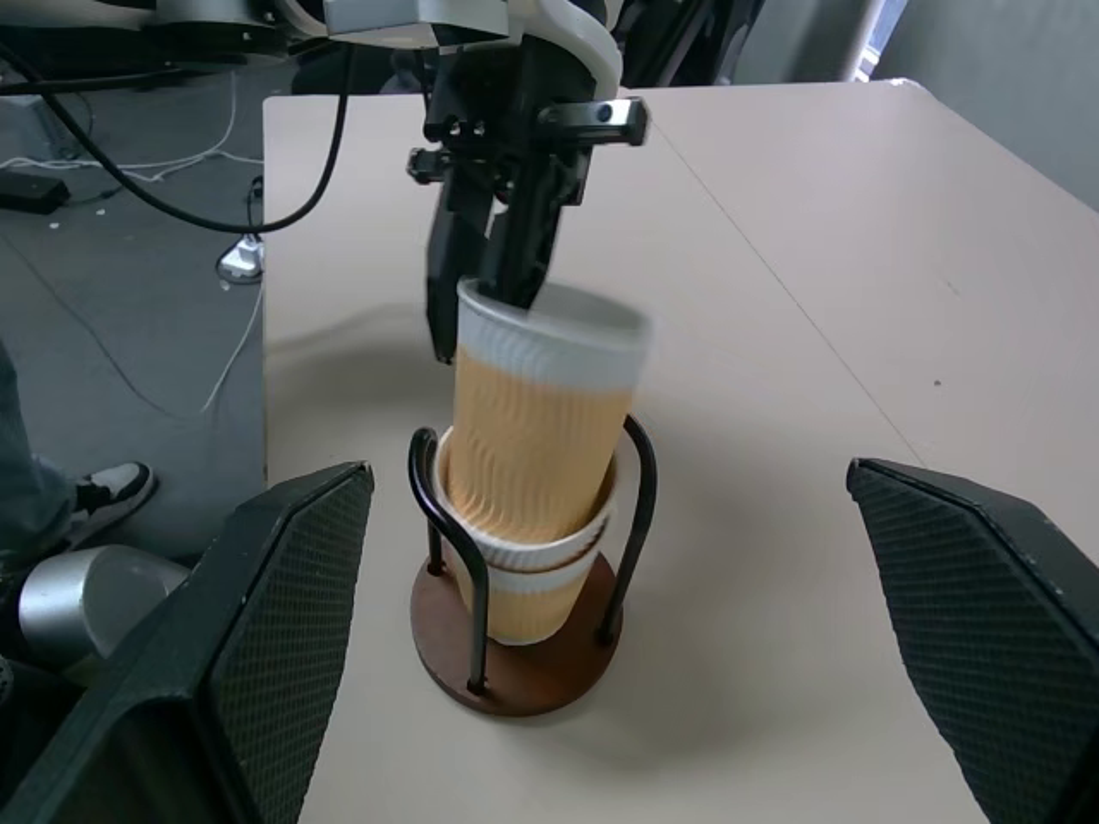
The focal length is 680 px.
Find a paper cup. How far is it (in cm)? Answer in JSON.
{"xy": [546, 373], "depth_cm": 20.8}
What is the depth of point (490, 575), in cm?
26.1
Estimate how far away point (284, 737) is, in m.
0.069
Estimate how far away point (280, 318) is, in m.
0.458
